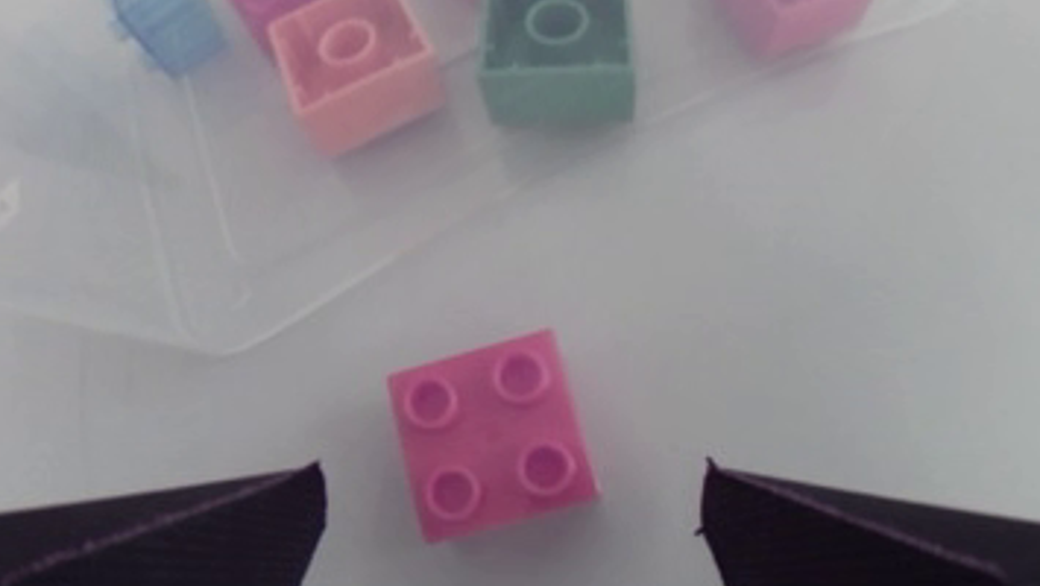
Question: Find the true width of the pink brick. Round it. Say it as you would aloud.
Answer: Three centimetres.

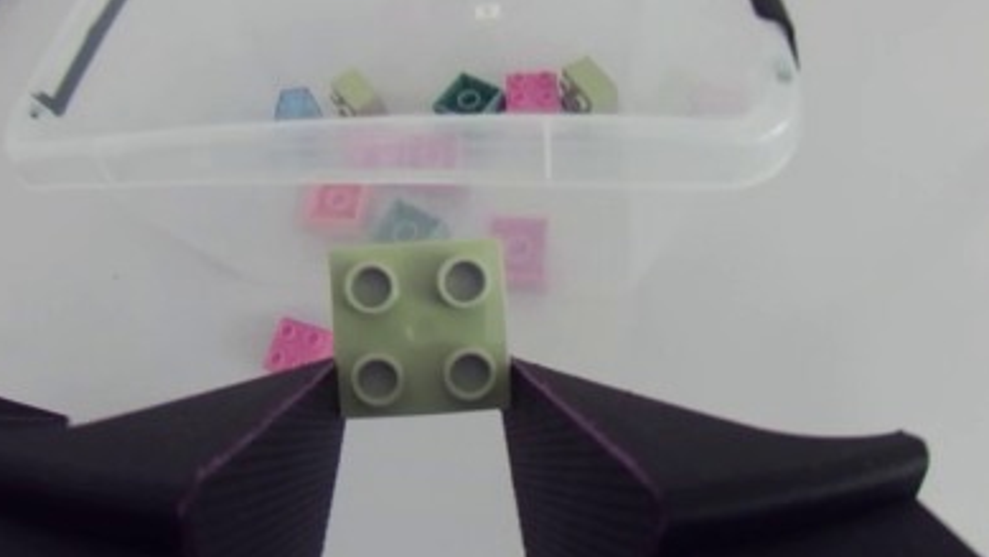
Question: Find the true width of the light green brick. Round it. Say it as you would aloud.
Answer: Three centimetres.

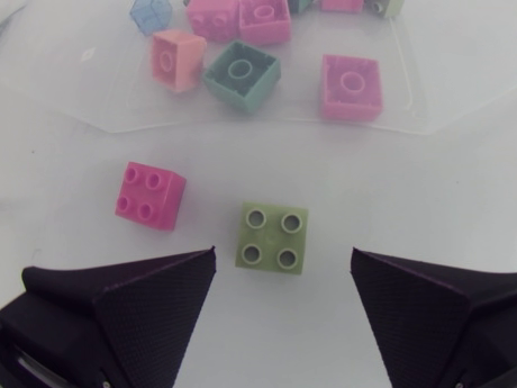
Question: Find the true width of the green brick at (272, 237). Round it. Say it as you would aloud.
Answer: Three centimetres.

